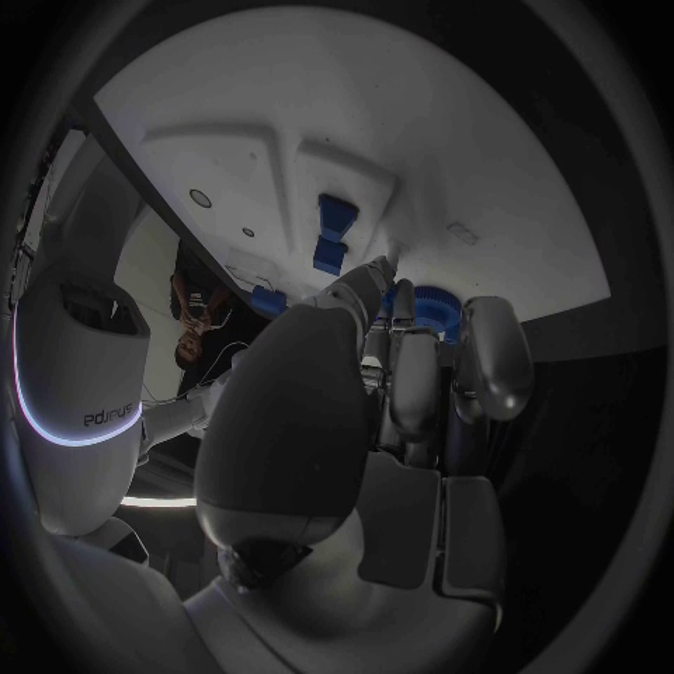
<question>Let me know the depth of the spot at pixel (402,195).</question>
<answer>9.0 cm</answer>
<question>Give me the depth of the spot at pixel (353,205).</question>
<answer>9.6 cm</answer>
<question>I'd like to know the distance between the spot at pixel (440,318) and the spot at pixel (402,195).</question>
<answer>10.1 cm</answer>
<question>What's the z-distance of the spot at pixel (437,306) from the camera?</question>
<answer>15.4 cm</answer>
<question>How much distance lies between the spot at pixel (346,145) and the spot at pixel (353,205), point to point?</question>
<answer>2.8 cm</answer>
